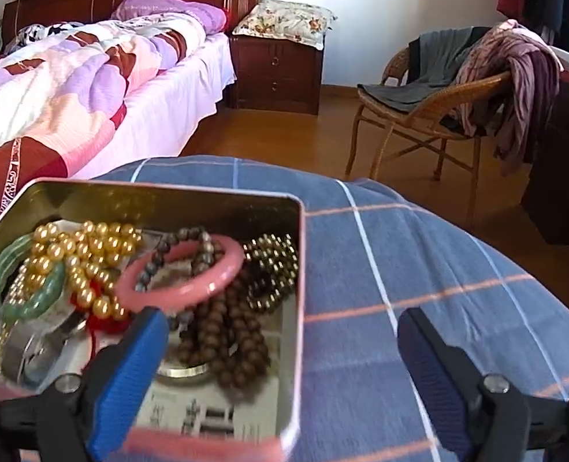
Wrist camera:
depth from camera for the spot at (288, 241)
~0.214 m
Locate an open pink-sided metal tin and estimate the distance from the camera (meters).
(284, 449), 0.107 m
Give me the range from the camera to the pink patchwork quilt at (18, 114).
~0.576 m
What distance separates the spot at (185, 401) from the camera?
~0.154 m
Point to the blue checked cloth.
(405, 264)
